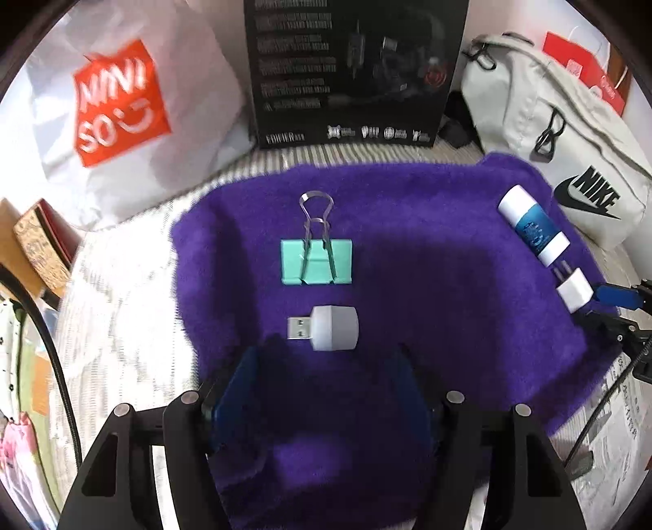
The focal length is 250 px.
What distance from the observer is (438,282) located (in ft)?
0.51

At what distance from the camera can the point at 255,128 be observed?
0.22 metres

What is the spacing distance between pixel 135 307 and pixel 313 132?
23.5 centimetres

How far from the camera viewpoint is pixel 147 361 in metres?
0.13

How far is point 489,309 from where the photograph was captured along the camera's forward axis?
5.67 inches

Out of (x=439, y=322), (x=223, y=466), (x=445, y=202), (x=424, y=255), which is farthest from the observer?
(x=445, y=202)

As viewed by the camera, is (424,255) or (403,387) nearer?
(403,387)

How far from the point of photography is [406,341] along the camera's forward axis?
0.443 ft

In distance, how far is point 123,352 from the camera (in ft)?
0.43

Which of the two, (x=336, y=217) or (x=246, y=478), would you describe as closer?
(x=246, y=478)

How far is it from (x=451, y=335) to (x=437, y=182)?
0.12 metres

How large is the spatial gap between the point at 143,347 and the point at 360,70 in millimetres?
292

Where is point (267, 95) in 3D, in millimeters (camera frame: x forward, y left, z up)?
(183, 51, 177)

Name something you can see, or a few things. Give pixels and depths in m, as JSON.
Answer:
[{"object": "purple towel", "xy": [428, 285], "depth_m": 0.153}]

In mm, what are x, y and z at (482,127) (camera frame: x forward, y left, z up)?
(227, -208, 202)

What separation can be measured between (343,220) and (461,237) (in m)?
0.10

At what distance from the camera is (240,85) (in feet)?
0.57

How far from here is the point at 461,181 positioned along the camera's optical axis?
0.18m
